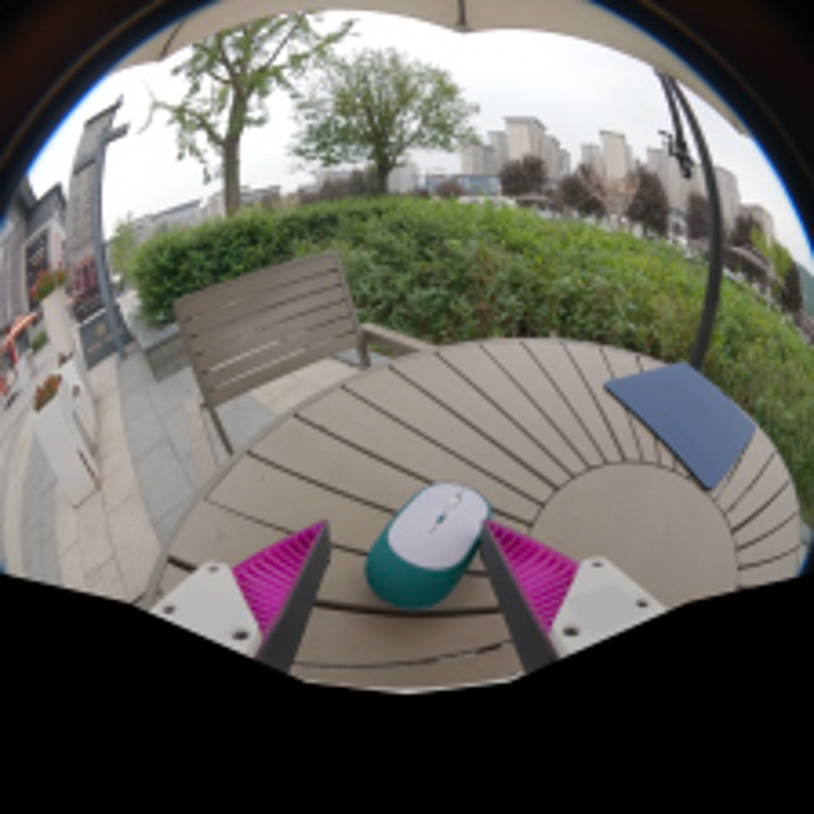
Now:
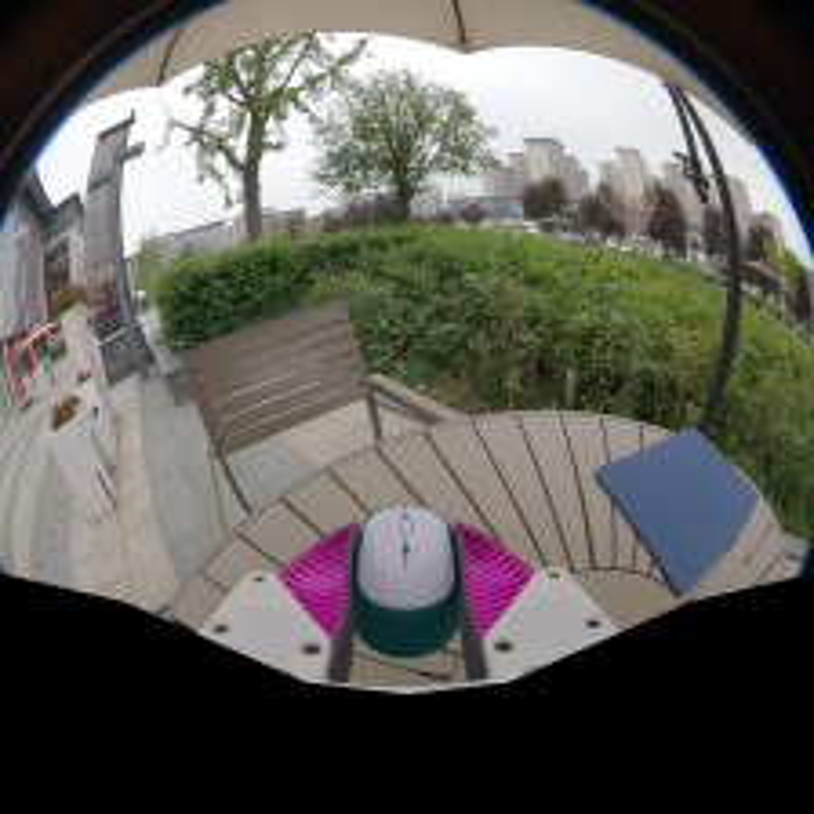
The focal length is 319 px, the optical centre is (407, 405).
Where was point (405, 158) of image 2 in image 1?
[385, 132]
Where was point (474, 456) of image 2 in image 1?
[488, 370]
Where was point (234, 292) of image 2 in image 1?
[213, 263]
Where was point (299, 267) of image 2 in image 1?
[278, 237]
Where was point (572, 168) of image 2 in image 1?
[553, 149]
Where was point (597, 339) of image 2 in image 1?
[579, 303]
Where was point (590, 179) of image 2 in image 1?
[571, 160]
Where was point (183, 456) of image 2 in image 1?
[164, 428]
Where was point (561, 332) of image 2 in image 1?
[543, 296]
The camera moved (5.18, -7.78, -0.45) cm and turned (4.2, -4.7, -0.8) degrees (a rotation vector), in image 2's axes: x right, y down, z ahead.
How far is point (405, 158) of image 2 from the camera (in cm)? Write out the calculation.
Match in image 1: (385, 132)
Lens distortion: too large to triangulate
Depth ≈ 444.8 cm
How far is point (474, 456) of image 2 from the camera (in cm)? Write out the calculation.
Match in image 1: (488, 370)
Lens distortion: small
Without the rotation = (488, 370) rotated by (-4.2, 4.7, 0.8) degrees = (516, 394)
Disparity in y = 394 - 456 = -62 px
Pixels from centre = 394 - 405 = -11 px
Depth = (focal length × move down - pixels from centre × move ahead) / disparity = (319 × (-7.78) - (-11) × (-0.45)) / (-62) = (-2481.82 - 4.95) / (-62) = -2486.77 / (-62) = 40.1 cm
